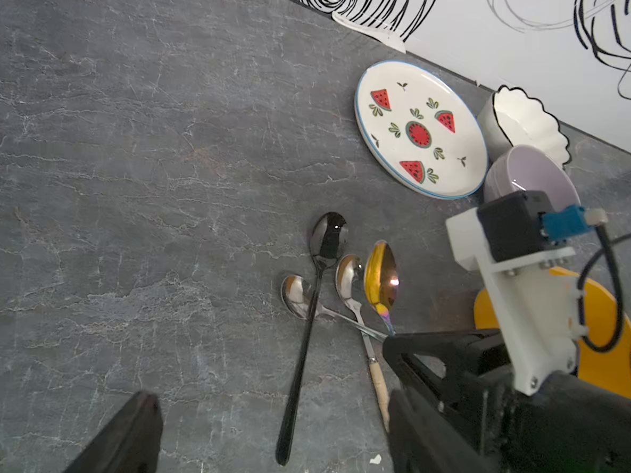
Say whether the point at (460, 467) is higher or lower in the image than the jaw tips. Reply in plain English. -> In the image, the point at (460, 467) appears lower than the jaw tips.
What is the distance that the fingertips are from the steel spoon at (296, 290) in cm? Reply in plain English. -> About 24.4 cm from the steel spoon at (296, 290).
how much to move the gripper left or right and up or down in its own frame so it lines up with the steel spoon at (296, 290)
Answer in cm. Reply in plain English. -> You'd move 2.2 cm right and 13.3 cm down.
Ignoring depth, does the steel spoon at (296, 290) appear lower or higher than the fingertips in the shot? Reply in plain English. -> In the shot, the steel spoon at (296, 290) appears higher than the fingertips.
